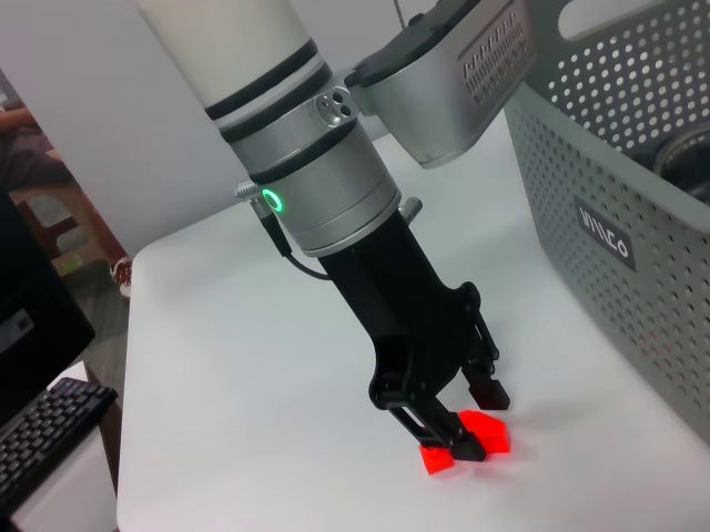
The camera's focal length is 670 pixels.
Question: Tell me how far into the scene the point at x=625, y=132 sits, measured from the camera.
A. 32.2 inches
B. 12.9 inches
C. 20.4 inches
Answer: C. 20.4 inches

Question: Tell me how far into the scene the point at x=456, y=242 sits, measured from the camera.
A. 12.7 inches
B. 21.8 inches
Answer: B. 21.8 inches

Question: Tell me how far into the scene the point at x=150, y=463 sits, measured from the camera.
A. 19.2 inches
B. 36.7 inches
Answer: A. 19.2 inches

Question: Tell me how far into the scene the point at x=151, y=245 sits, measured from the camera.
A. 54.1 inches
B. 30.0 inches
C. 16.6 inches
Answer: B. 30.0 inches

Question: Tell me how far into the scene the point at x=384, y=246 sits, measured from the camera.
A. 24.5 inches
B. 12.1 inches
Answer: B. 12.1 inches

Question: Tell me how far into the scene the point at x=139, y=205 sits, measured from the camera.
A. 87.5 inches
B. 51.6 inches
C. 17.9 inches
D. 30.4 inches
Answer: D. 30.4 inches

